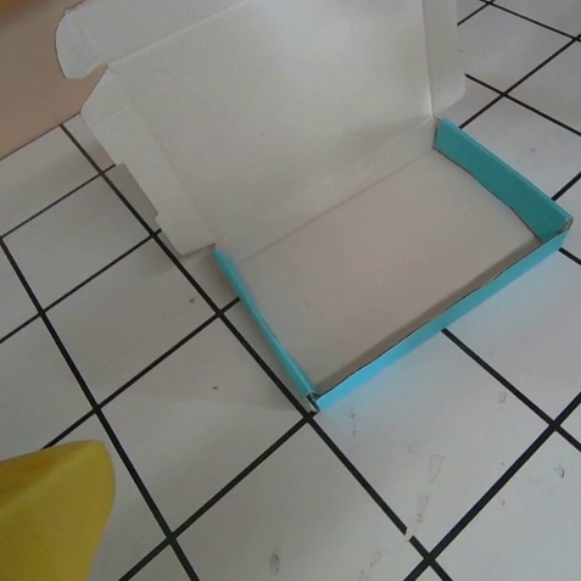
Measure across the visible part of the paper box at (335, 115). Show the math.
Actual span ≈ 23.1 cm
Opposite edges: (164, 232), (455, 34)
Span in pixels = √((455 − 164)² + (232 − 34)²) = 352 px
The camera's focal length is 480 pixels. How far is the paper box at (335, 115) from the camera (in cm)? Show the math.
Distance = focal length × actual span ÷ span in pixels = 480 × 23.1 ÷ 352 = 31.5 cm
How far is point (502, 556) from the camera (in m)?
0.240
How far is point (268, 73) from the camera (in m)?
0.267
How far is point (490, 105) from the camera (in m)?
0.406
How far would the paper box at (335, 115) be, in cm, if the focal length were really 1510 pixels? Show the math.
Distance = focal length × actual span ÷ span in pixels = 1510 × 23.1 ÷ 352 = 99.1 cm
